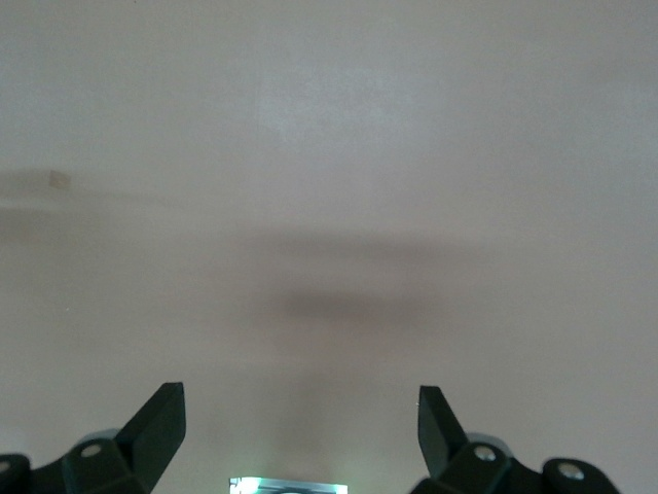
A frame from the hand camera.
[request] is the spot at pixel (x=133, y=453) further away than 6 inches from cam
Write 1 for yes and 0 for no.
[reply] 0
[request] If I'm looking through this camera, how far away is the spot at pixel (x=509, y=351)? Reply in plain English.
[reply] It's roughly 23.6 inches from the lens.
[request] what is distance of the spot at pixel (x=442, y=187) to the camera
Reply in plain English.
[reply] Roughly 21.6 inches from the viewpoint.
